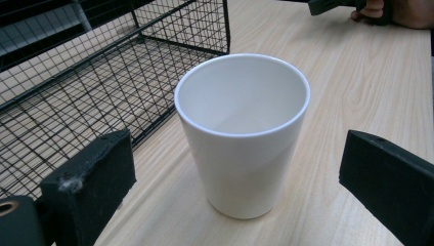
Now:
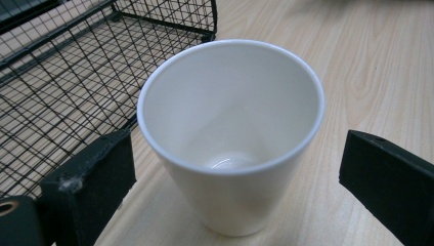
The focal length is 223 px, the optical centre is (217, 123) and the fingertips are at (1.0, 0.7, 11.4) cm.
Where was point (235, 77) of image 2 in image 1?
[245, 84]
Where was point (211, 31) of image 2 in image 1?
[224, 52]
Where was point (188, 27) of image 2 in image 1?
[205, 48]
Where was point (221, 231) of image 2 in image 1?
[231, 211]
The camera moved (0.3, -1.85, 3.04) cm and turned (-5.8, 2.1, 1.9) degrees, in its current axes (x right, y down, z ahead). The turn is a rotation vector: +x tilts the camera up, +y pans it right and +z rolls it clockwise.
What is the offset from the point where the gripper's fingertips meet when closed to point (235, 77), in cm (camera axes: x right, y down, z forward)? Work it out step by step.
Same point in image 1: (245, 84)
Lens distortion: small
With the camera's turn undone = (245, 84) rotated by (5.8, -2.1, -1.9) degrees = (236, 60)
Parallax in y = 60 − 77 = -17 px
Pixels from centre = 60 − 123 = -63 px
Depth = (focal length × move down − pixels from centre × move ahead) ÷ parallax = (223 × (-1.85) − (-63) × 3.04) ÷ (-17) = (-412.55 − (-191.52)) ÷ (-17) = -221.03 ÷ (-17) = 13.0 cm
Right of the camera = (x − centre x) × depth ÷ focal length = (235 − 217) × 13.0 ÷ 223 = 1.0 cm
Down from the camera = (y − centre y) × depth ÷ focal length = (77 − 123) × 13.0 ÷ 223 = -2.7 cm
Offset = (right, down, depth) − fingertips = (1.0, -2.7, 13.0) − (1.0, 0.7, 11.4) = (0.0, -3.4, 1.6) cm
Would closing now pinch that exact spot? no
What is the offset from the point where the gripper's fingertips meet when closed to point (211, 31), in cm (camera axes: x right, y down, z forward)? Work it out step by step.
Same point in image 1: (224, 52)
Lens distortion: small
With the camera's turn undone = (224, 52) rotated by (5.8, -2.1, -1.9) degrees = (213, 26)
Parallax in y = 26 − 31 = -5 px, too small to triangulate
Depth ≈ 29.6 cm
Right of the camera = (x − centre x) × depth ÷ focal length = (211 − 217) × 29.6 ÷ 223 = -0.8 cm
Down from the camera = (y − centre y) × depth ÷ focal length = (31 − 123) × 29.6 ÷ 223 = -12.2 cm
Offset = (right, down, depth) − fingertips = (-0.8, -12.2, 29.6) − (1.0, 0.7, 11.4) = (-1.8, -12.9, 18.2) cm
Would closing now pinch that exact spot? no
